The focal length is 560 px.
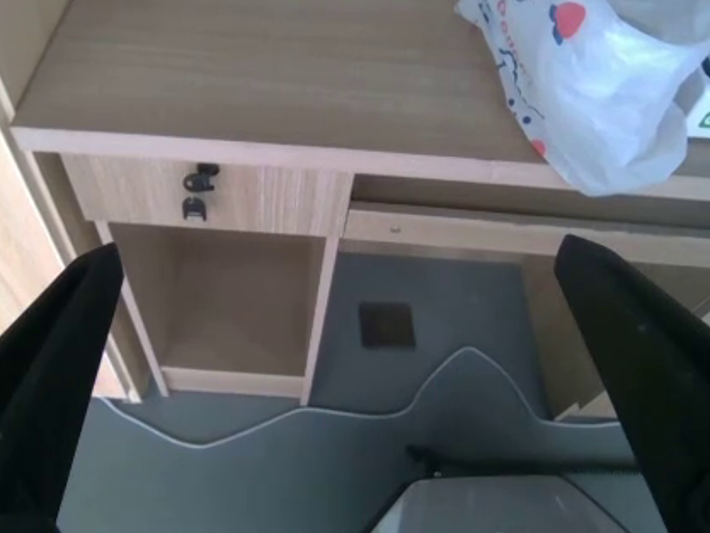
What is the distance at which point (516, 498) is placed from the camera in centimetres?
90.8

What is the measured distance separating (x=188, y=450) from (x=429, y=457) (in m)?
0.46

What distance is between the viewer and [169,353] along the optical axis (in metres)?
0.97

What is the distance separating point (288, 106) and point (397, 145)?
0.11 meters

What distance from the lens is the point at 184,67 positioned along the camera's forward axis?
55.5 centimetres

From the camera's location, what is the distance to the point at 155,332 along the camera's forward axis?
898 mm

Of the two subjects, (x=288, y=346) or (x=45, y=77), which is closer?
(x=45, y=77)

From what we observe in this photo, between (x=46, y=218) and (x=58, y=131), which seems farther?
(x=46, y=218)

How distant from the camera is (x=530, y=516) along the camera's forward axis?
86.7 centimetres

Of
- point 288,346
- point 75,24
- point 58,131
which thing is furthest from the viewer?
point 288,346

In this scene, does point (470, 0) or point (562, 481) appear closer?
point (470, 0)

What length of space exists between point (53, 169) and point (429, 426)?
2.738ft

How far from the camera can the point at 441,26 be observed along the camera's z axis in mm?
663

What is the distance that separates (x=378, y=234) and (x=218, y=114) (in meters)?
0.22

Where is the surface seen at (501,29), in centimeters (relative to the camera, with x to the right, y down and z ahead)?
(12.4, -20.5, 50.8)

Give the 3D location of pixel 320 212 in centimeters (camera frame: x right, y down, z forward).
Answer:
(-3.9, -5.8, 60.6)

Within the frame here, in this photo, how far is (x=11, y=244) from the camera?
0.60 metres

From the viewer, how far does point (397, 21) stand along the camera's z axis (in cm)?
65.8

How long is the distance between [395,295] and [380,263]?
0.09 m

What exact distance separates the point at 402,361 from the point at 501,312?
0.27m

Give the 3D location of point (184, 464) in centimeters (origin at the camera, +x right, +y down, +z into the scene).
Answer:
(-31.7, 36.8, 98.8)

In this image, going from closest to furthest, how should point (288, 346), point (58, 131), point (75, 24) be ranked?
1. point (58, 131)
2. point (75, 24)
3. point (288, 346)

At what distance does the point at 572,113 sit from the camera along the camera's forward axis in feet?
1.54
